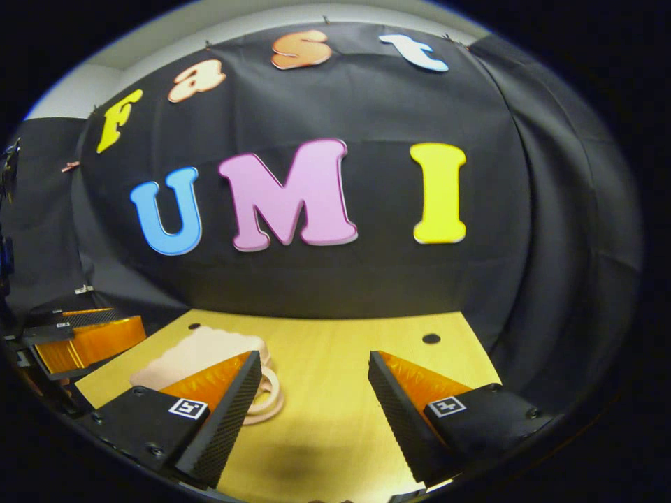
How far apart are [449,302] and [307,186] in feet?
1.962

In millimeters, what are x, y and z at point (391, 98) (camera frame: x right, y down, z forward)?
(175, -485, 472)

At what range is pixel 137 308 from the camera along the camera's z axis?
2.168 feet

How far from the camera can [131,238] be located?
1.955ft

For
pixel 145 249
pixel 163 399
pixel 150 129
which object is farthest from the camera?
pixel 145 249

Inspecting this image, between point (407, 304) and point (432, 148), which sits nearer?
point (432, 148)

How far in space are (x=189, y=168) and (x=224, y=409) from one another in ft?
2.350

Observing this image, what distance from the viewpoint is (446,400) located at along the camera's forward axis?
0.067m

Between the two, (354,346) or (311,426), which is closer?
(311,426)

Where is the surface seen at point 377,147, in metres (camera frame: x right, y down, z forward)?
(0.116, -0.307, 0.518)

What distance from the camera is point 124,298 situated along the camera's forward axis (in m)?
0.622

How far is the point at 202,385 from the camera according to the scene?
0.081 metres

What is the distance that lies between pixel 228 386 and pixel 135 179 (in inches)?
34.56

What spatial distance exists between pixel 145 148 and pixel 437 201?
972 mm

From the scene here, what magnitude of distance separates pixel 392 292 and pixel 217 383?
619mm

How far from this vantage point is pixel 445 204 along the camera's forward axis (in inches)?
21.79

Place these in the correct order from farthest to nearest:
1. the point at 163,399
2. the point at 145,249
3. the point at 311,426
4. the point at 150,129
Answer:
the point at 145,249 → the point at 150,129 → the point at 311,426 → the point at 163,399

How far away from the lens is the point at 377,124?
0.499 meters

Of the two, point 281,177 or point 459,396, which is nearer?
point 459,396

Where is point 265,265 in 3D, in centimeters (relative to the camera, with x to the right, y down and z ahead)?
(-21.0, 4.9, 64.4)

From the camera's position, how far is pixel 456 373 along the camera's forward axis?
0.415m

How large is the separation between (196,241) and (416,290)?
0.714m

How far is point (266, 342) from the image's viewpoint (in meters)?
0.630
